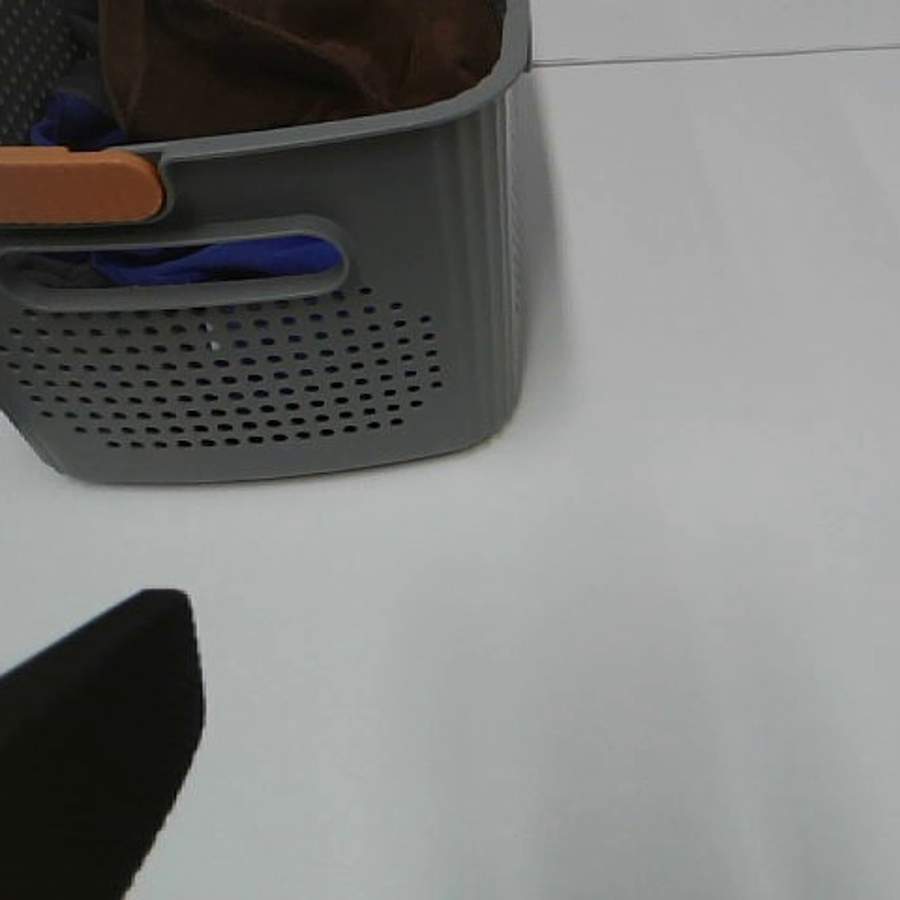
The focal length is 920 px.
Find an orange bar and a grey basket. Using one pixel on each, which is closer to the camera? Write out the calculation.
Orange bar: pixel (59, 184), depth: about 29.5 cm
Grey basket: pixel (257, 375), depth: about 38.3 cm
Comparison: 29.5 < 38.3
Closer: orange bar
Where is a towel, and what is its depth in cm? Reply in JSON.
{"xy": [295, 45], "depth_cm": 49.0}
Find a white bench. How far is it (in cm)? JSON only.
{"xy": [780, 375], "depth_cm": 48.4}
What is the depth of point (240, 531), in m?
0.430
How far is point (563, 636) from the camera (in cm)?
39.2
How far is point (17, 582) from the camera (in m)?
0.416
